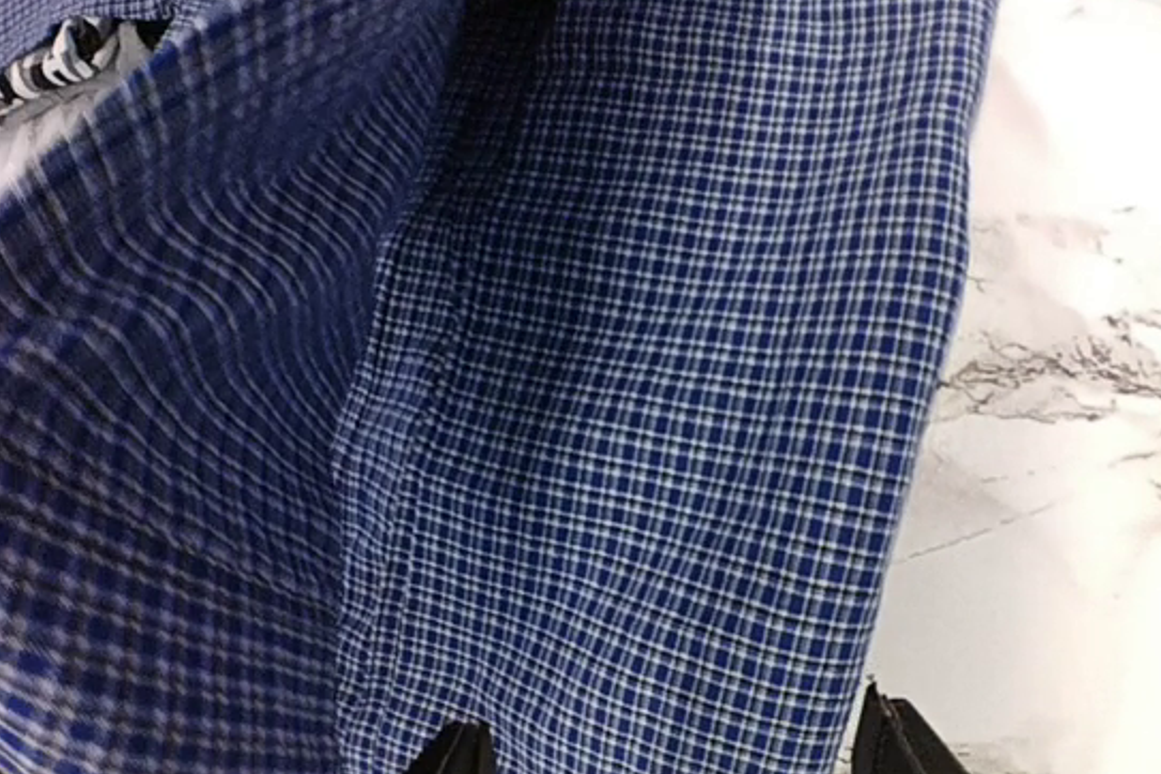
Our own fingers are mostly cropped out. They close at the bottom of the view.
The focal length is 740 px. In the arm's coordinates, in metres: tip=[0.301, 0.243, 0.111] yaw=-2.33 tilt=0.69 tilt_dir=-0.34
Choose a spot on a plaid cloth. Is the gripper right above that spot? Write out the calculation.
Plaid cloth: pixel (465, 336)
Spot straight below the gripper: (758, 653)
Error right in the picture ~ -0.088 m
Error up in the picture ~ 0.086 m
Picture right, in the arm's axes = (cos(yaw), sin(yaw)) = (cos(-2.33), sin(-2.33)) = (-0.688, -0.725)
Picture up, in the arm's axes = (-sin(yaw), cos(yaw)) = (0.725, -0.688)
Move = error right * picture right + error up * picture up = -0.088 * (-0.688, -0.725) + 0.086 * (0.725, -0.688) = (0.123, 0.005) m
Goal = tip + move = (0.301, 0.243) + (0.123, 0.005) = (0.424, 0.248) m
Distance to move = sqrt(0.123**2 + 0.005**2) = 0.123 m
Lined up (within 0.02 m)? 0.123 >= 0.02, so no
